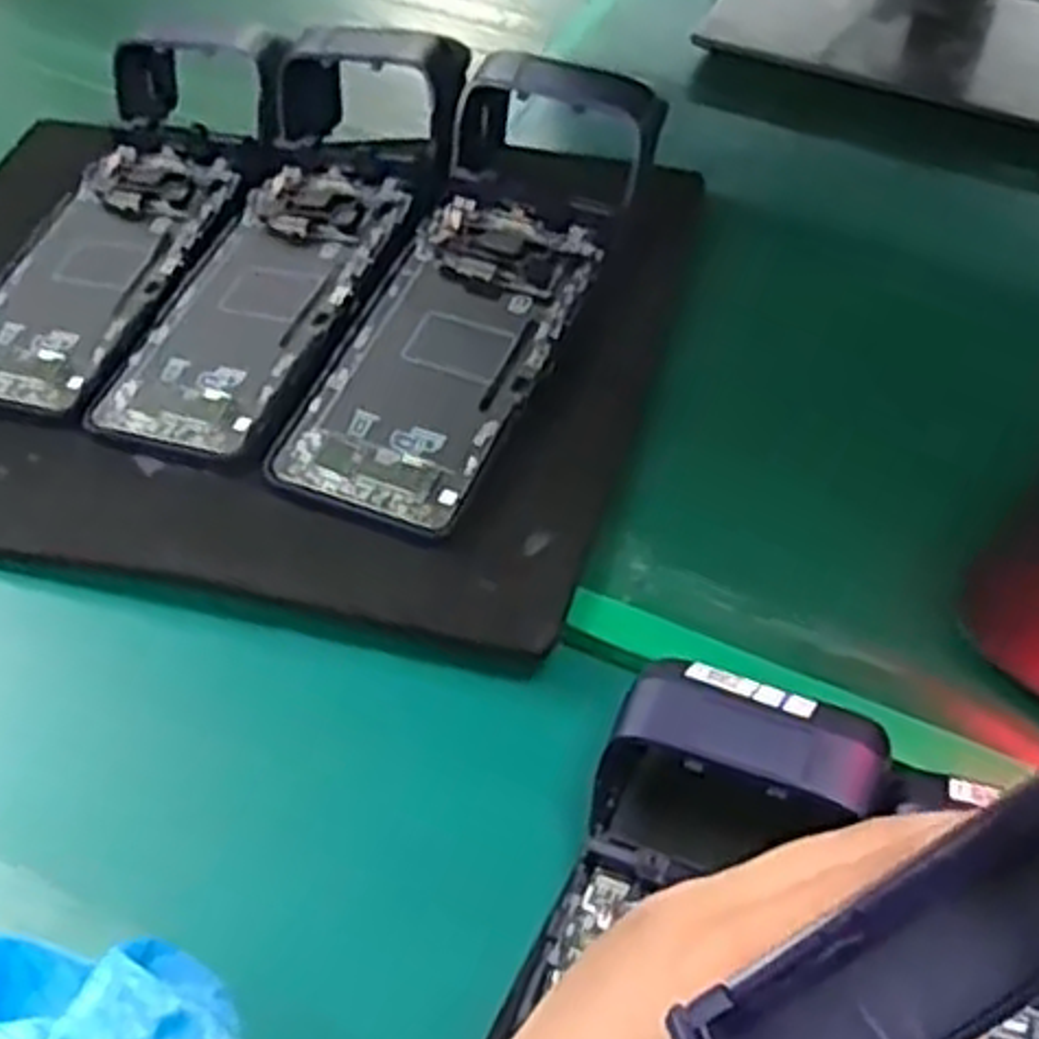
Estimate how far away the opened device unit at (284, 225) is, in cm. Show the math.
Endpoints: (412, 32), (178, 454)
Real size ≈ 20.0 cm
Size in the image = √((412 − 178)² + (454 − 32)²) = 483 px
Focal length ≈ 1250 px
Depth = focal length × real size ÷ size in the image = 1250 × 20.0 ÷ 483 = 51.8 cm
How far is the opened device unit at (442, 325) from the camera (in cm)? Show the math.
Endpoints: (595, 69), (357, 514)
Real size ≈ 19.9 cm
Size in the image = √((595 − 357)² + (514 − 69)²) = 505 px
Depth = focal length × real size ÷ size in the image = 1250 × 19.9 ÷ 505 = 49.3 cm
